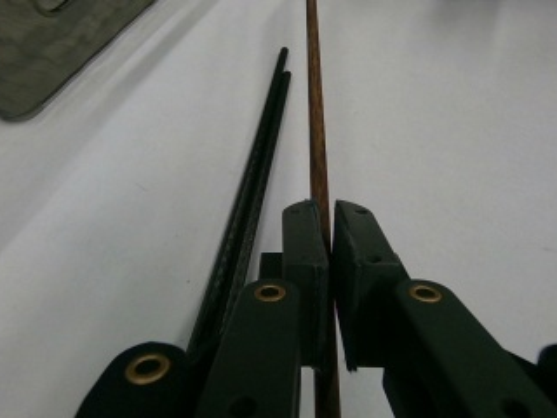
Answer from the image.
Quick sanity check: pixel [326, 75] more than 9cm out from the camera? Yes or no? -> Yes
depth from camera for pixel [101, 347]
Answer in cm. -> Approximately 13.0cm.
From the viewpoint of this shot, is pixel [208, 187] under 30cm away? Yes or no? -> Yes
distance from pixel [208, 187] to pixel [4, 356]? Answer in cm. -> Somewhere around 9.2cm.
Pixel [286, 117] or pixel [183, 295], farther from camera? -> Pixel [286, 117] is the farther one.
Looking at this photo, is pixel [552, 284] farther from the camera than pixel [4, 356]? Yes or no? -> Yes
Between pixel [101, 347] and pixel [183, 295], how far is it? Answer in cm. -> ~3.1cm
